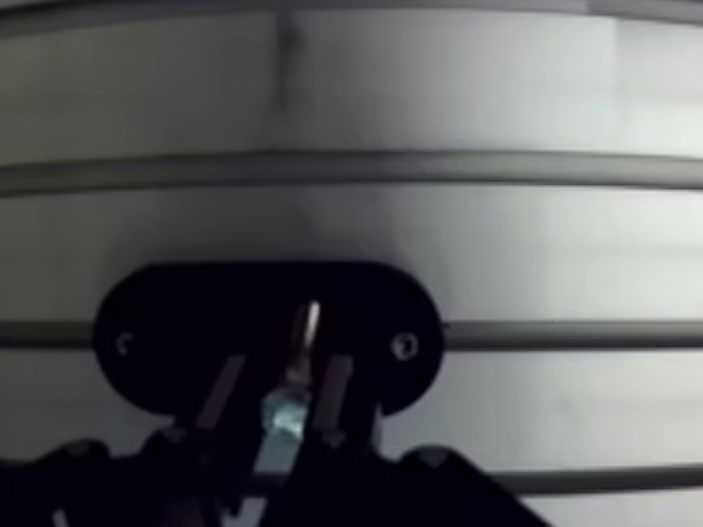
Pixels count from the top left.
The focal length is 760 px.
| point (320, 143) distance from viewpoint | 21.3 centimeters |
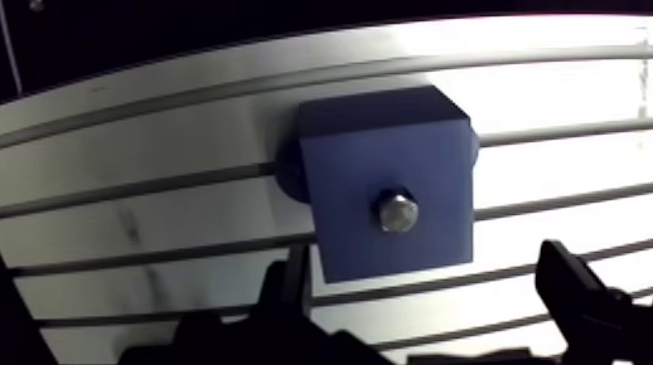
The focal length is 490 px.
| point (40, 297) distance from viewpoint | 32.0 centimeters |
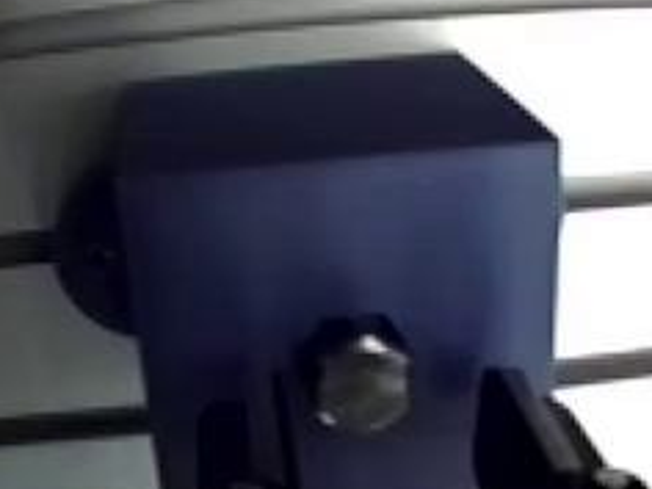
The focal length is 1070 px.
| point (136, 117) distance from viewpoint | 20.3 centimeters |
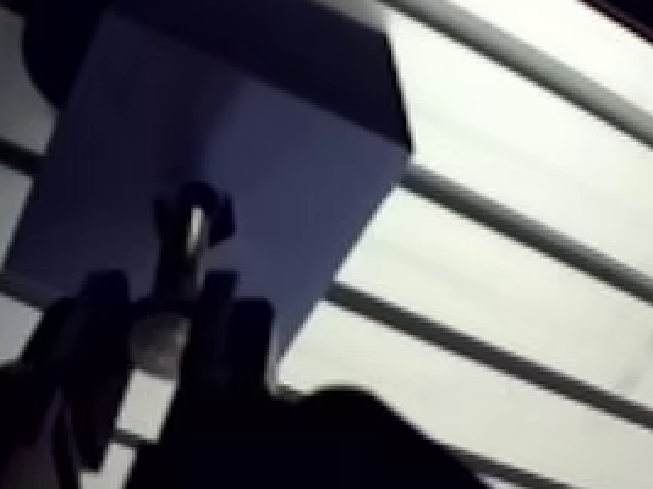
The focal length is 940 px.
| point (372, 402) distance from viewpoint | 13.0 centimeters |
